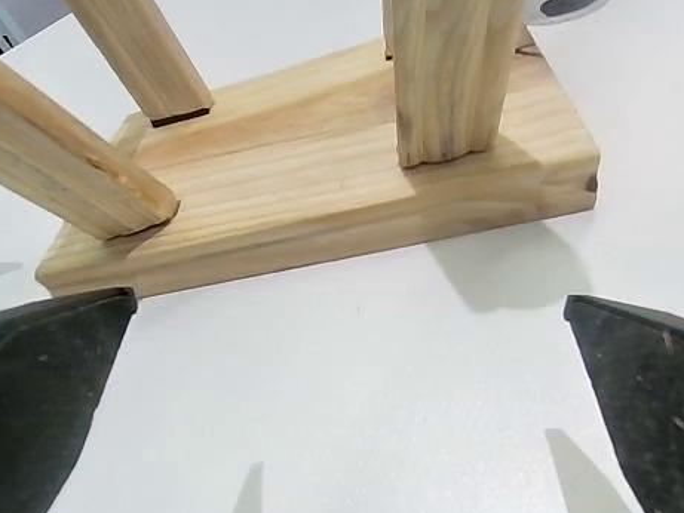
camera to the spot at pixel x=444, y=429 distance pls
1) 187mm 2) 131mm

2

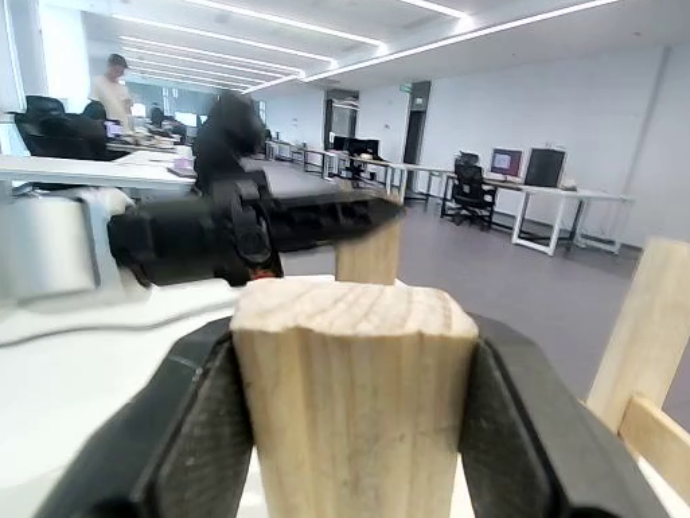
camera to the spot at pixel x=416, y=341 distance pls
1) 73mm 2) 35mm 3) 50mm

1

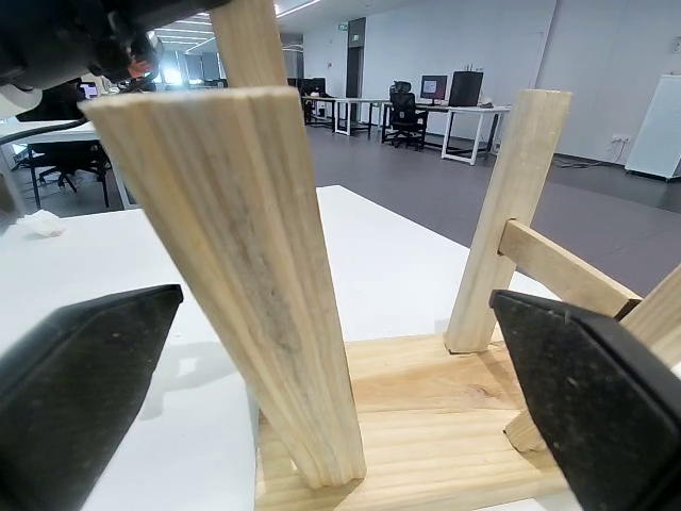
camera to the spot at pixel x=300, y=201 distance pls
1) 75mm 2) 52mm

1

